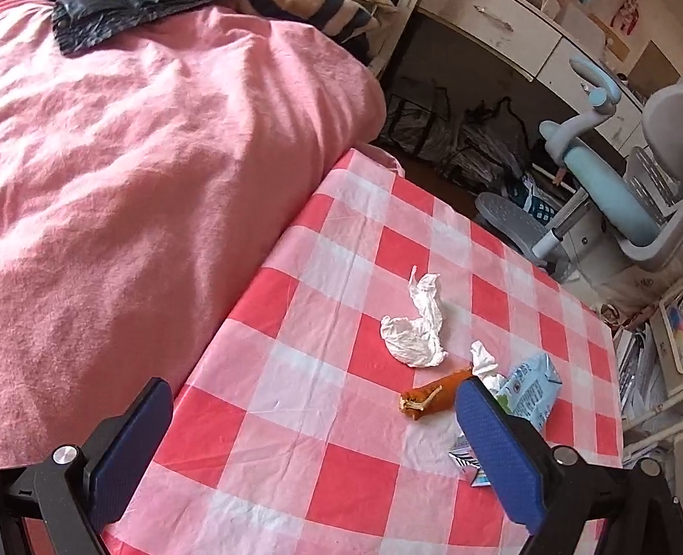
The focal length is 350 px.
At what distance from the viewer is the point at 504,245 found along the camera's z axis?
1.390 feet

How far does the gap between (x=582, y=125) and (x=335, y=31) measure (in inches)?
20.81

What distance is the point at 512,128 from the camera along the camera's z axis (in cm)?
130.4

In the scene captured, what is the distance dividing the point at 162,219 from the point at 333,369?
0.154m

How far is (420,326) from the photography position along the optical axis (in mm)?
285

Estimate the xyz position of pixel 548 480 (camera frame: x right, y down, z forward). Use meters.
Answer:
(0.050, 0.047, 0.063)

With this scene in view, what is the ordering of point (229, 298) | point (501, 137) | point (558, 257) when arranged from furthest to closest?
point (501, 137), point (558, 257), point (229, 298)

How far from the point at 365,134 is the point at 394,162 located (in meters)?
0.060

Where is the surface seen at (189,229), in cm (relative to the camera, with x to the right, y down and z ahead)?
(-10.3, -3.3, 22.2)

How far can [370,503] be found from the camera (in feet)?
0.630

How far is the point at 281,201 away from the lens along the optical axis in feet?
0.978

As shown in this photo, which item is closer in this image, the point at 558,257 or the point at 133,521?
the point at 133,521

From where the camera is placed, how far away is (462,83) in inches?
51.18

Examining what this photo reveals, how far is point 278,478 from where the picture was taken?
0.181m

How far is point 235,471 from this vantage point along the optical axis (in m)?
0.173

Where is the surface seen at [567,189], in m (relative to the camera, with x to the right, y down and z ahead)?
(0.998, -0.382, 1.281)

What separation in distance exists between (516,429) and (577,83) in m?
1.148

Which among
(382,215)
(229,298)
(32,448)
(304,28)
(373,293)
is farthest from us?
(304,28)

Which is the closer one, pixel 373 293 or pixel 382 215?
pixel 373 293

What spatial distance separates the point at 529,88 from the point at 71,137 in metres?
1.621

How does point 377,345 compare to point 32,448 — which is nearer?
point 32,448

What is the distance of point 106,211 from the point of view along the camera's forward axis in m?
0.176

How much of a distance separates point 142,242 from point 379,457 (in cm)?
20.7
